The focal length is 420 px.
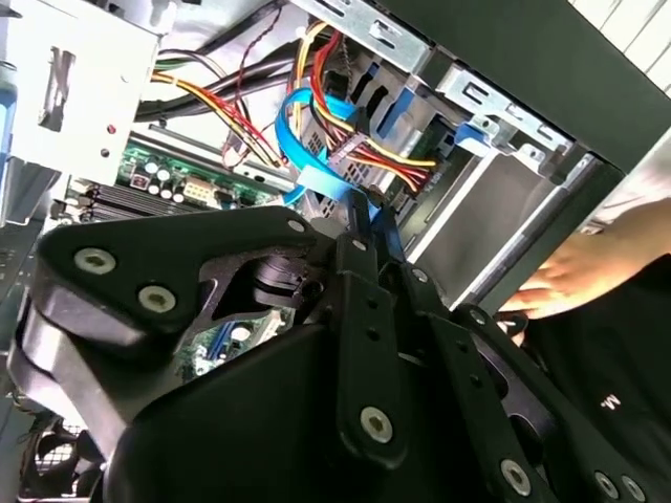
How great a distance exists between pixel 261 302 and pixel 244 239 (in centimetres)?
2.0

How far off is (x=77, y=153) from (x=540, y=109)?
0.186 m

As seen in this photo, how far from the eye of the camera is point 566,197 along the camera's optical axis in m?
0.216

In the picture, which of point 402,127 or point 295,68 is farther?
point 295,68

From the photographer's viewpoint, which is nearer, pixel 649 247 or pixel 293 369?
pixel 293 369

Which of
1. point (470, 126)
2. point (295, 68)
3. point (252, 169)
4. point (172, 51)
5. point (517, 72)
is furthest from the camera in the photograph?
point (252, 169)

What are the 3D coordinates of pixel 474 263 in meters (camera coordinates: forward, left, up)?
(0.272, -0.092, -0.009)

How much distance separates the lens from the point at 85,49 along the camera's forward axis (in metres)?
0.133

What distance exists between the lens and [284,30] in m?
0.284

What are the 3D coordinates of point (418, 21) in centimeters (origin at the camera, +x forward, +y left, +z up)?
(14.2, -2.9, 7.9)

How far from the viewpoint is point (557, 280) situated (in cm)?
47.0

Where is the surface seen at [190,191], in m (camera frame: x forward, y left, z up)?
(0.317, 0.110, 0.045)

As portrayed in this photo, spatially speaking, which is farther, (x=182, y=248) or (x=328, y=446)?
(x=182, y=248)

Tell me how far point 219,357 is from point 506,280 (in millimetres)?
324

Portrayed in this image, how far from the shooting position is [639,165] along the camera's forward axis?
0.683ft

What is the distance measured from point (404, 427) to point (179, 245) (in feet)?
0.181

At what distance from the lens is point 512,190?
0.260 meters

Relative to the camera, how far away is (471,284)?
9.66 inches

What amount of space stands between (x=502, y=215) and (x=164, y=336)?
0.790 ft

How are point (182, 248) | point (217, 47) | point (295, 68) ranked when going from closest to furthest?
1. point (182, 248)
2. point (295, 68)
3. point (217, 47)

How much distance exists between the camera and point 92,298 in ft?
0.213

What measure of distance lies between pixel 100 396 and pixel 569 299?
1.698 feet

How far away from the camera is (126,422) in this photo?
0.201 feet
